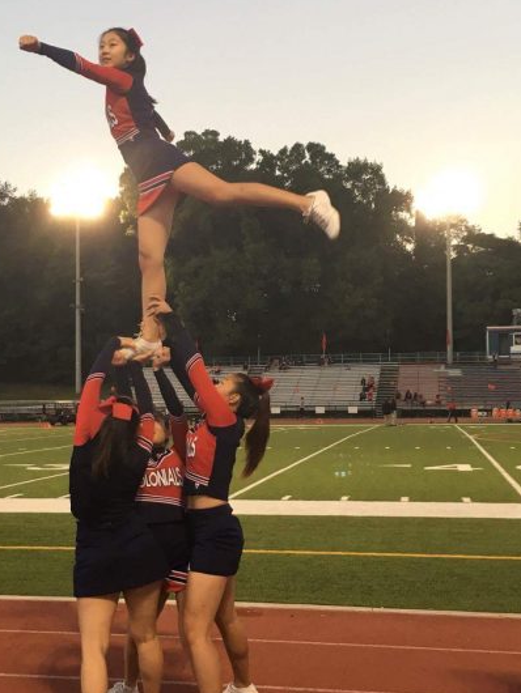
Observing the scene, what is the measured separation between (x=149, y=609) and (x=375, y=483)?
15.1m

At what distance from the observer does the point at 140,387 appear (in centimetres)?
586

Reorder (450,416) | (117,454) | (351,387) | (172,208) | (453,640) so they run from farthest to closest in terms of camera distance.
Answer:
(351,387) → (450,416) → (453,640) → (172,208) → (117,454)

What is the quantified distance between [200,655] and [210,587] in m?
0.39

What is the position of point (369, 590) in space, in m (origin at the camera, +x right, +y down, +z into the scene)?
(1.17, 2.62, 10.01)

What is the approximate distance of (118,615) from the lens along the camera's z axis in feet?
29.5

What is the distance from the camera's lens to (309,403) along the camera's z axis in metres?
59.6

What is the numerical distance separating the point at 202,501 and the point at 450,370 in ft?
197

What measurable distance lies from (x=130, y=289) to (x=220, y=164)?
569 inches

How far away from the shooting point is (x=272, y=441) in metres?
34.8

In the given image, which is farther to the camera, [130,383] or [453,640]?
[453,640]

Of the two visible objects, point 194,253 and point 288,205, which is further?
point 194,253

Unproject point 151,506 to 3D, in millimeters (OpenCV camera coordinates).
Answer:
(-667, 977, 5625)

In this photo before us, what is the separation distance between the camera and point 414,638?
26.4 ft

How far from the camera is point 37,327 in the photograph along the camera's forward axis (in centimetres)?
7711

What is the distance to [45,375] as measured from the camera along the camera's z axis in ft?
254

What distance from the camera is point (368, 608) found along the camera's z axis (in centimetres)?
909

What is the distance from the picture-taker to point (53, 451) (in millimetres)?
30380

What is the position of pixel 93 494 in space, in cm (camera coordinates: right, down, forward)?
(-96, 86, 531)

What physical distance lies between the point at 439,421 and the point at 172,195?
45336 millimetres

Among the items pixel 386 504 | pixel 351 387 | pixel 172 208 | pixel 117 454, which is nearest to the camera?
pixel 117 454

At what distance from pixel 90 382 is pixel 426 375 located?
60217 millimetres

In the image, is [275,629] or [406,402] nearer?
[275,629]
